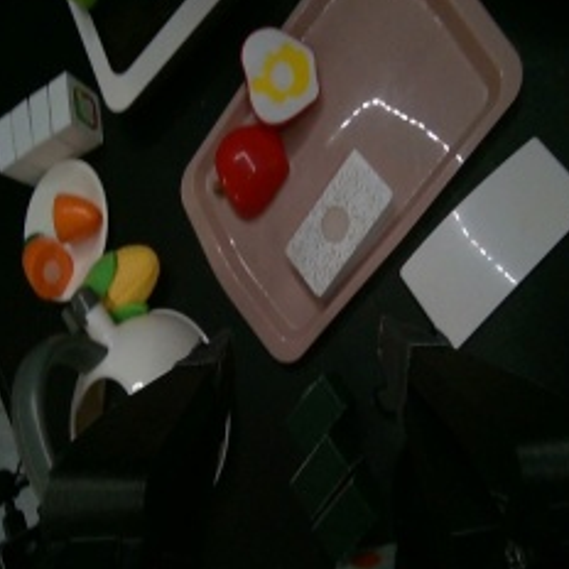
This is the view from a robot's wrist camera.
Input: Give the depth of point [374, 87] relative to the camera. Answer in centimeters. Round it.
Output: 27 cm
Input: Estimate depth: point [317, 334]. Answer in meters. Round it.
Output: 0.26 m
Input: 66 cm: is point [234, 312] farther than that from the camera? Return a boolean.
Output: false
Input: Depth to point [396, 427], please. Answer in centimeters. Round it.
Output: 24 cm
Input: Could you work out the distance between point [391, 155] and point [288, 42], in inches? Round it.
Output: 4 in
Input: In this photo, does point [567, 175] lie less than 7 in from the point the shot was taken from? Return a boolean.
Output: false
